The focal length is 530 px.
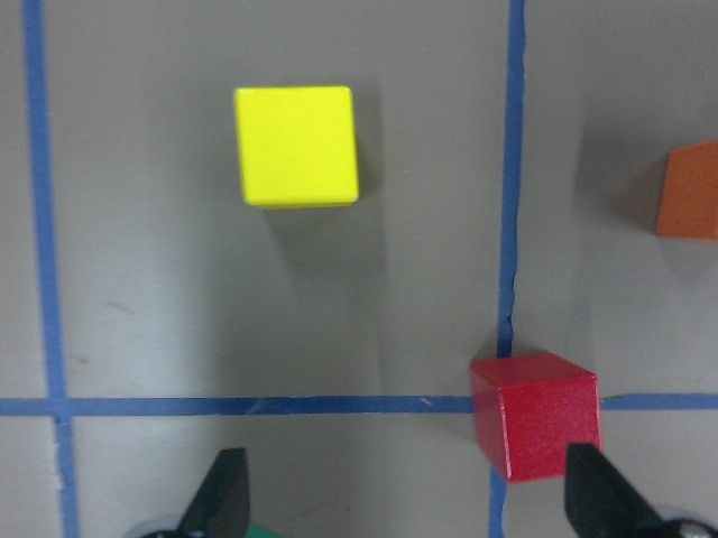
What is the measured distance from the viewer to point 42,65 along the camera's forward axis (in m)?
0.256

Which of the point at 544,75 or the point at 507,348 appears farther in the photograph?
the point at 507,348

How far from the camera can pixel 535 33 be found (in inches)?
10.65

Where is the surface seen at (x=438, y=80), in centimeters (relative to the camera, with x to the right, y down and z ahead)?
(3.6, -9.6, 26.9)

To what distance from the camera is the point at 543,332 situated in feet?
0.964

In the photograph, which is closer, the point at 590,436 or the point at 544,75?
the point at 590,436

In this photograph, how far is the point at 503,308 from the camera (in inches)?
11.51

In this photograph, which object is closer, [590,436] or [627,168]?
[590,436]

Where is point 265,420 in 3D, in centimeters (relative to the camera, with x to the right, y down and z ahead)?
(-5.7, 8.5, 29.2)

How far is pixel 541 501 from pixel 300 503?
0.464 feet

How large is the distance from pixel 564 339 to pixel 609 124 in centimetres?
11.8

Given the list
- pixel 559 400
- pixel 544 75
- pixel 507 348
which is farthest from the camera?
pixel 507 348

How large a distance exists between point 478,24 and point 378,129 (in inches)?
2.90

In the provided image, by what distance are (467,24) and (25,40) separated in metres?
0.218

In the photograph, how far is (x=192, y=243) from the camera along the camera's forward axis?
27.3 cm

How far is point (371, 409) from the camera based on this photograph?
295 mm

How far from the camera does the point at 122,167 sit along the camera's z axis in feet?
0.870

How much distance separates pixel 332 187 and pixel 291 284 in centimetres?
6.8

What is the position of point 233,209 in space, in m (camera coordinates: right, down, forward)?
(-0.069, -0.030, 0.272)

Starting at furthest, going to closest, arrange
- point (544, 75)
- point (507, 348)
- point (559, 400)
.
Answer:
point (507, 348), point (544, 75), point (559, 400)

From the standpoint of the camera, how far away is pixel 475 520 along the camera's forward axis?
0.308m

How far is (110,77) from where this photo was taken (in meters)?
0.258

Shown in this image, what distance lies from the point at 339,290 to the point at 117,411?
138 millimetres
